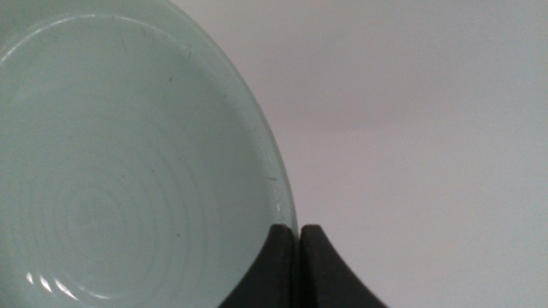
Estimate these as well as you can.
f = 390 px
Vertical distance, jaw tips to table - 16.8 cm.
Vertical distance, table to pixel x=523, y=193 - 0.0 cm.
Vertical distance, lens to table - 28.8 cm.
